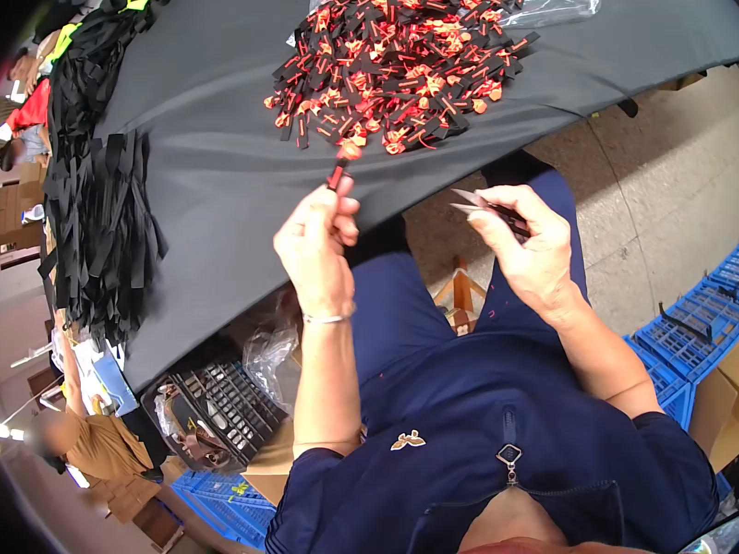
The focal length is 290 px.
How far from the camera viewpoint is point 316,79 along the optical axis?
256 millimetres

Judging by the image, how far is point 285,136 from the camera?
12.34 inches

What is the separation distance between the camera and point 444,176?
27.8 cm

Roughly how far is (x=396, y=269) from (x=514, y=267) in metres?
0.216

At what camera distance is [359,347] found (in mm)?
415

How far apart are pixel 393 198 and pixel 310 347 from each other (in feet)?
0.577

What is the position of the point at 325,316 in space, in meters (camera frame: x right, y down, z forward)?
(-0.040, 0.036, 0.254)

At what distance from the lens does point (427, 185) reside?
28.4 centimetres

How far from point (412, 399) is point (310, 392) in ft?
0.454

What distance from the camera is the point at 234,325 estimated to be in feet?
2.893

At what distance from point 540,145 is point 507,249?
0.929 meters

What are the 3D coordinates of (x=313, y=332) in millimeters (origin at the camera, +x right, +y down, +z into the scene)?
(-53, 53, 263)

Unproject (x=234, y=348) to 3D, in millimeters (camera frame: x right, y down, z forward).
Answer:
(-446, 234, 838)

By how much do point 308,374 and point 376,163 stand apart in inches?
9.31

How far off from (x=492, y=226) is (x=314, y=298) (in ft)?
0.533

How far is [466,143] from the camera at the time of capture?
26.4 cm

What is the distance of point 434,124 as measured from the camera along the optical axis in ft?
0.811

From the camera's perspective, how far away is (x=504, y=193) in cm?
20.8
